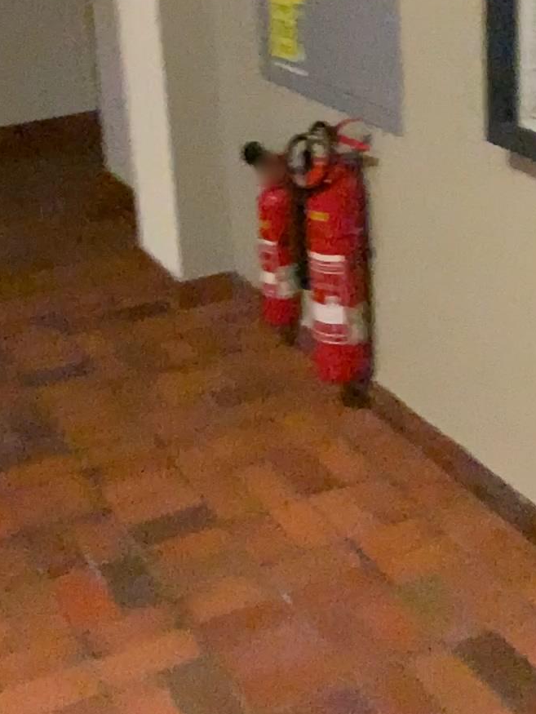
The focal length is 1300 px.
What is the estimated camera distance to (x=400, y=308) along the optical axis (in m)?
3.16

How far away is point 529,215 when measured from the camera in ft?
8.43

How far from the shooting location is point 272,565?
9.29 feet

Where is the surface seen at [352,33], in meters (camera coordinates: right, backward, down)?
(0.20, -3.06, -0.78)

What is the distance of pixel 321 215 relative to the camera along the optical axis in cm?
322

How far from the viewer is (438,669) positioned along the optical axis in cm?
249

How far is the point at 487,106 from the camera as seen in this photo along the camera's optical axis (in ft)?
8.54

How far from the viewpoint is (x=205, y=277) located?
4.15 metres

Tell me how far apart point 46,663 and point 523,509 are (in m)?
1.05

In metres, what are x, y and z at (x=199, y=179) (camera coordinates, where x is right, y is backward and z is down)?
(-0.21, -4.00, -0.55)

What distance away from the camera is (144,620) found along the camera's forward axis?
2681 millimetres

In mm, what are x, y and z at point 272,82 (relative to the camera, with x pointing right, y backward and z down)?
(13, -3585, -770)

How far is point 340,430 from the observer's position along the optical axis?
3355 mm
